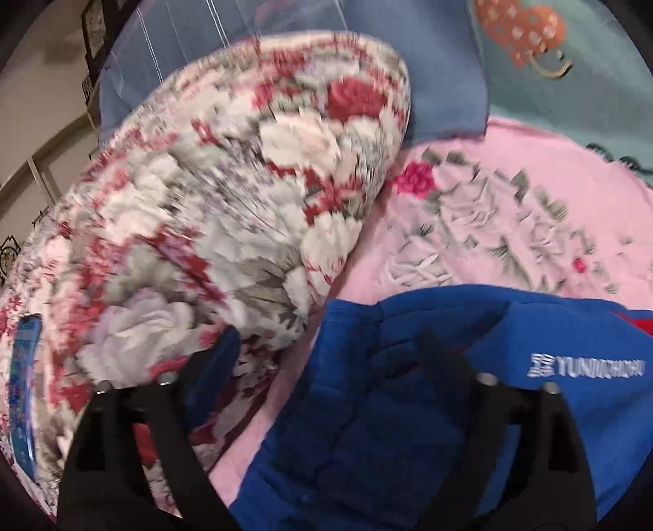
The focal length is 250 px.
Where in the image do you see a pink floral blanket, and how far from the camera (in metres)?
(510, 228), 0.178 metres

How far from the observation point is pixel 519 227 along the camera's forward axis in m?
0.17

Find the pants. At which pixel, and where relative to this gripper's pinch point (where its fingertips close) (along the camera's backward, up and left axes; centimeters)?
(408, 400), offset (1.7, -4.0, -4.5)

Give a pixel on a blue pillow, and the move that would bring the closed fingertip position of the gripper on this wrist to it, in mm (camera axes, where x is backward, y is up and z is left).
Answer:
[440, 61], offset (-97, 299, -153)

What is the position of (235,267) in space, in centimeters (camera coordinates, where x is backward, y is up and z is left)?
(-12.9, -0.4, 4.8)

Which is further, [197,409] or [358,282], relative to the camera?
[358,282]

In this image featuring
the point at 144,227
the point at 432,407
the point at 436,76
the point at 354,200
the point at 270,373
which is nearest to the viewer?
the point at 432,407

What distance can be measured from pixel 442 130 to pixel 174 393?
14.18 inches

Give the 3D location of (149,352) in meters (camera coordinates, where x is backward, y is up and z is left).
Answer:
(-0.096, -0.045, 0.087)

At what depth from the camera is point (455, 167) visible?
243mm

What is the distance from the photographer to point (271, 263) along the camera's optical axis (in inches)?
5.53

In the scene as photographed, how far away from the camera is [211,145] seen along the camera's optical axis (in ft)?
0.51

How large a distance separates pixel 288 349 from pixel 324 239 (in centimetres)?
7.7

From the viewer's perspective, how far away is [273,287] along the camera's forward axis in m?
0.14

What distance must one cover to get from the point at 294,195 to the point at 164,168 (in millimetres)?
101

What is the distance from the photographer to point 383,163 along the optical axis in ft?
0.72

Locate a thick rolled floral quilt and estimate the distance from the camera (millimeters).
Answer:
(212,212), 134 millimeters

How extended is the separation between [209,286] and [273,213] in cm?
5.8

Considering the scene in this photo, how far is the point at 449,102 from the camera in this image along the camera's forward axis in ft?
0.83

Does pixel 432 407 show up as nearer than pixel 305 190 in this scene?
Yes

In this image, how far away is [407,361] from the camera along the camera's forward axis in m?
0.14
